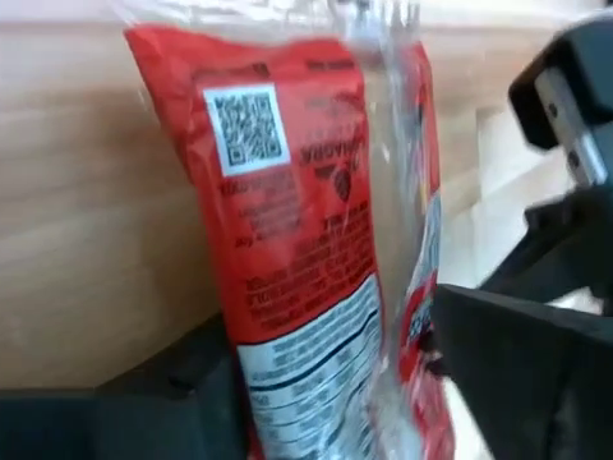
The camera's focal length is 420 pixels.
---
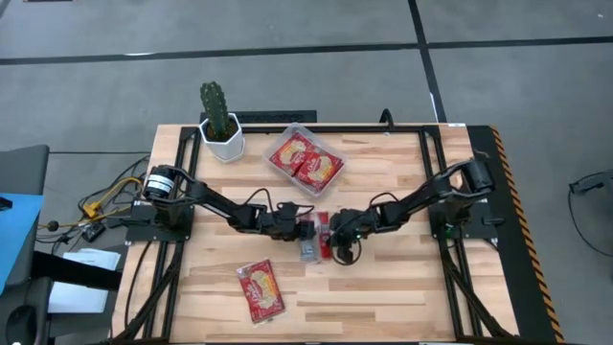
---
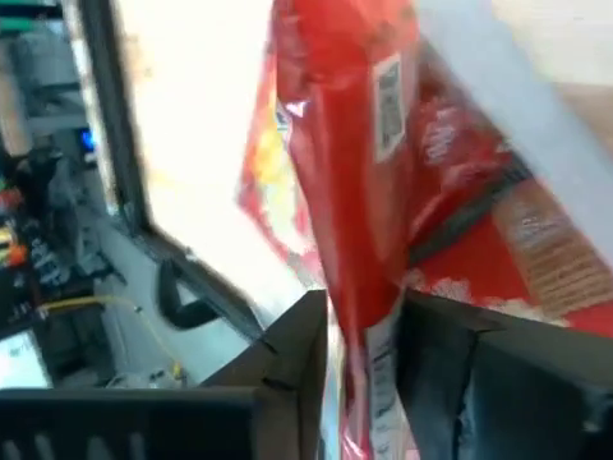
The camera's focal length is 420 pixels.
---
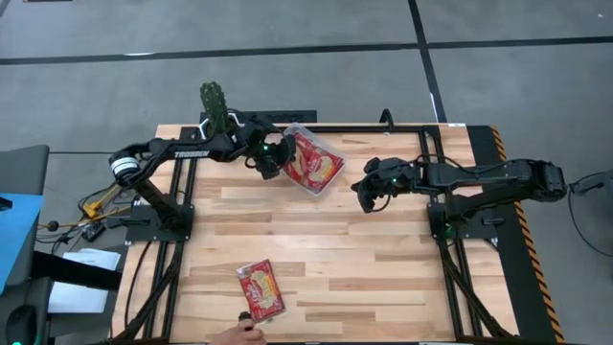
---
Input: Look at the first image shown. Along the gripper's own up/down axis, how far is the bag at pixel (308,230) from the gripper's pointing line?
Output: Up: 30 millimetres
